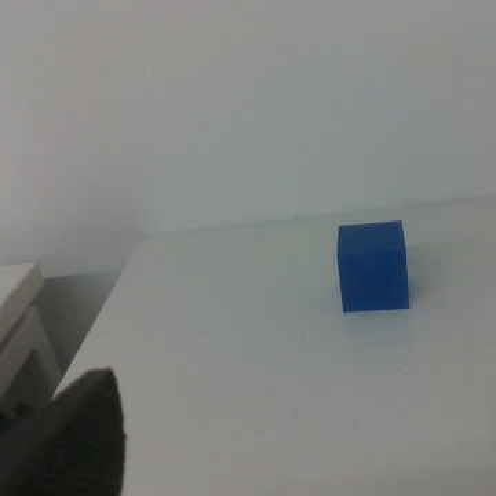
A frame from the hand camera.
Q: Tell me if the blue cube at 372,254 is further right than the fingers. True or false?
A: True
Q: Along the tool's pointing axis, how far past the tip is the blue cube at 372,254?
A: About 31.4 cm
